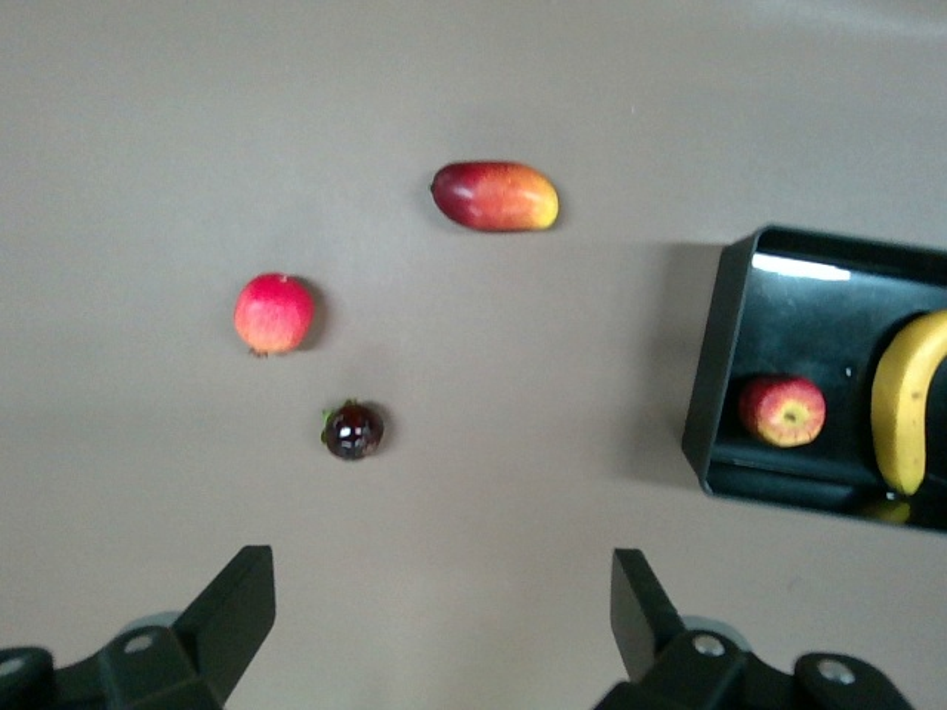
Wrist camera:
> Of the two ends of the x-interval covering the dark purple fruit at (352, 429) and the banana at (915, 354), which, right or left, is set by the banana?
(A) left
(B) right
(B) right
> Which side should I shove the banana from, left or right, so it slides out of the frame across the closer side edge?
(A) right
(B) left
(B) left
